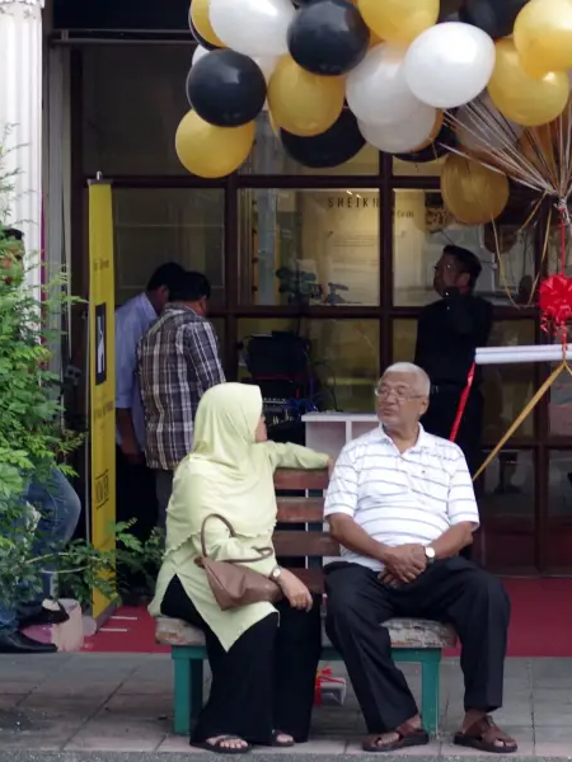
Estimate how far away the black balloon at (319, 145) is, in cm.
723.8
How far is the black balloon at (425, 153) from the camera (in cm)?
760.5
